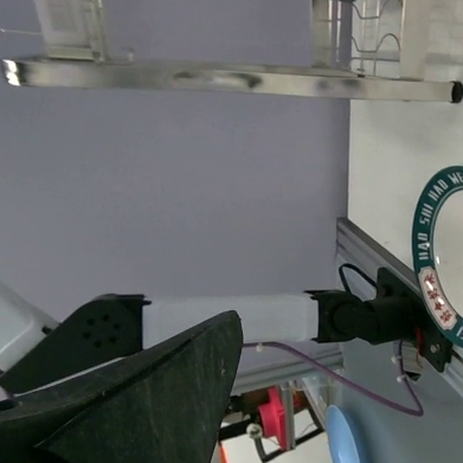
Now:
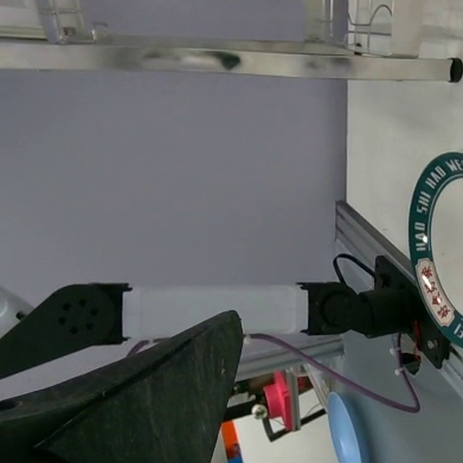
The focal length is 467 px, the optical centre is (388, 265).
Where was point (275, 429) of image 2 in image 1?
[268, 450]
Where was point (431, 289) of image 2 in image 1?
[434, 295]
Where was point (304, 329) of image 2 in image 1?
[314, 337]
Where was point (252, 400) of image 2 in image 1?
[247, 420]
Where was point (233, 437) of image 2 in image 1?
[223, 462]
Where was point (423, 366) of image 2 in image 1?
[425, 371]
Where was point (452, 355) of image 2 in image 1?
[454, 359]
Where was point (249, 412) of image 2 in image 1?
[243, 431]
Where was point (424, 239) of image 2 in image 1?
[427, 249]
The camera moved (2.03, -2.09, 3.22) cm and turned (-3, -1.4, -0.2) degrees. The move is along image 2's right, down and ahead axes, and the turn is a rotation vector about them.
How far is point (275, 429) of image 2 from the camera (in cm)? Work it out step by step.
In image 1: (268, 450)
Lens distortion: small
With the camera's turn undone = (268, 450) rotated by (3, 1.4, 0.2) degrees = (282, 421)
Shift in y = 421 - 429 = -8 px, too small to triangulate
Depth ≈ 193.0 cm
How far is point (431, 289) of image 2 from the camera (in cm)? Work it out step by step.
In image 1: (434, 295)
Lens distortion: small
With the camera's turn undone = (434, 295) rotated by (3, 1.4, 0.2) degrees = (445, 271)
Shift in y = 271 - 289 = -18 px
Pixels from centre = 271 - 265 = 6 px
Depth = (focal length * move down - pixels from centre * move ahead) / shift = (467 * (-2.09) - 6 * 3.22) / (-18) = (-976.03 - 19.32) / (-18) = -995.35 / (-18) = 55.3 cm
